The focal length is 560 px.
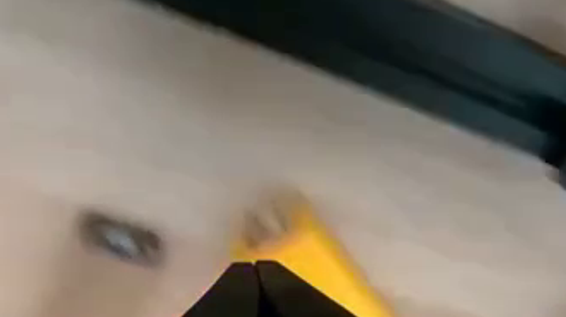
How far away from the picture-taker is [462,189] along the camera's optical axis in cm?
14.8

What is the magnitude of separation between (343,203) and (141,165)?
5.2 centimetres

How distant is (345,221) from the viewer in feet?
0.489

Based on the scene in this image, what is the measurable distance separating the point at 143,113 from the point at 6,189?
0.041 meters

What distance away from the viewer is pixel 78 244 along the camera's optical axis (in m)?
0.141

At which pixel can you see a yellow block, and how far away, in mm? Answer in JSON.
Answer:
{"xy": [326, 273], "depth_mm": 152}

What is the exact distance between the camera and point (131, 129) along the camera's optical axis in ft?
0.411

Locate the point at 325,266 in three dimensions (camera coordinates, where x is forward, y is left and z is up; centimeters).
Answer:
(15.2, -1.1, -2.9)

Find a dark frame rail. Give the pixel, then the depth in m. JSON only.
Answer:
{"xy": [340, 14], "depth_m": 0.104}

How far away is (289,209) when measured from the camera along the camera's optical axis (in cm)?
14.4

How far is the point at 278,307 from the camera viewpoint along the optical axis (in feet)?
0.270

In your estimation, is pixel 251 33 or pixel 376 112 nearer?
pixel 251 33

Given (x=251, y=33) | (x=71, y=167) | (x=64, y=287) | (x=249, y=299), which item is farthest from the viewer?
(x=64, y=287)

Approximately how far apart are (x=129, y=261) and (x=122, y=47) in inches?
2.40

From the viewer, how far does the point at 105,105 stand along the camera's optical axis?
0.121m

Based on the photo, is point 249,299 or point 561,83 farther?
point 561,83

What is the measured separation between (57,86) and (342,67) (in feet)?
0.199

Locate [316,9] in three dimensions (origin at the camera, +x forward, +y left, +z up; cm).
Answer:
(10.3, -0.6, 2.7)

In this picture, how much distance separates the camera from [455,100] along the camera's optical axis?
116mm
